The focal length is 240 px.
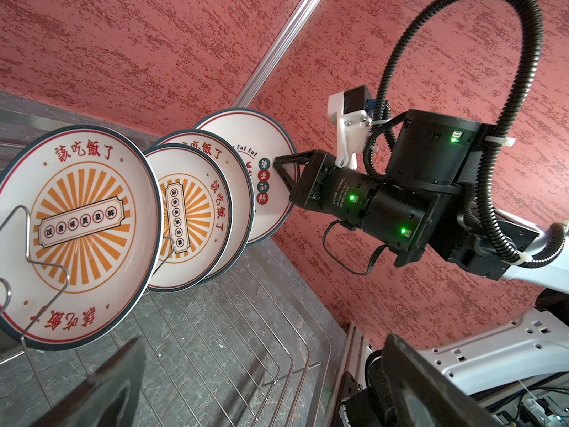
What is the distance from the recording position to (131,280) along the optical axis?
7.27 inches

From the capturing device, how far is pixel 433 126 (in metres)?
0.209

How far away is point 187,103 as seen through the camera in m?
0.681

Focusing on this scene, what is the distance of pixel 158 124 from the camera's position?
2.154 feet

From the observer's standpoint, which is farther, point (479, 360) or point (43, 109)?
point (43, 109)

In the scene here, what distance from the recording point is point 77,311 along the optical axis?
7.42 inches

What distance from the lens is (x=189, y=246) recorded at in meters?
0.301

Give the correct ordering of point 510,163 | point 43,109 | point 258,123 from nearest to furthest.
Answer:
1. point 258,123
2. point 43,109
3. point 510,163

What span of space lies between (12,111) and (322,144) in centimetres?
68.4

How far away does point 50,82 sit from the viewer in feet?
1.371

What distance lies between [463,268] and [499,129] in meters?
0.117

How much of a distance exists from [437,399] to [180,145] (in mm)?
323

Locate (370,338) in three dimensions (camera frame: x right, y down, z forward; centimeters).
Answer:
(24.4, 33.9, 72.2)

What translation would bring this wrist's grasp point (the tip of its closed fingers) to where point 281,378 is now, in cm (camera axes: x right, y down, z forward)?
(0.2, 19.8, 29.5)

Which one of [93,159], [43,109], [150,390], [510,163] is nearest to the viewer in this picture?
[93,159]

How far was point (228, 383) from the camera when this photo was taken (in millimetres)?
318

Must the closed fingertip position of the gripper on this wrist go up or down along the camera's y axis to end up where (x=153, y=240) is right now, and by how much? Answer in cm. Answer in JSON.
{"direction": "up", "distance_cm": 3.0}

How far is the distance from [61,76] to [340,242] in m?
0.750

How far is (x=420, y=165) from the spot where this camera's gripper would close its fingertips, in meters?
0.198

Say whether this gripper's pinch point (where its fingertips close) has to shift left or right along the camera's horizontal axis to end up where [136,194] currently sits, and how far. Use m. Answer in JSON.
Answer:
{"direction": "left", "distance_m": 0.122}

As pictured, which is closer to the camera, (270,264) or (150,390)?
(150,390)

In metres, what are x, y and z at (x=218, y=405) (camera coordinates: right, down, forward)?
(-0.082, 0.219, 0.288)

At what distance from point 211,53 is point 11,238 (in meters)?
0.600

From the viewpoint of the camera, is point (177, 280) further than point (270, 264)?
No

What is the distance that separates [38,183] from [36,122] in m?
0.264

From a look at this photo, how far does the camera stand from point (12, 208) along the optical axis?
0.671 feet

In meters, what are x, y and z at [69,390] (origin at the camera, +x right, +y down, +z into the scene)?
(-0.193, 0.148, 0.199)
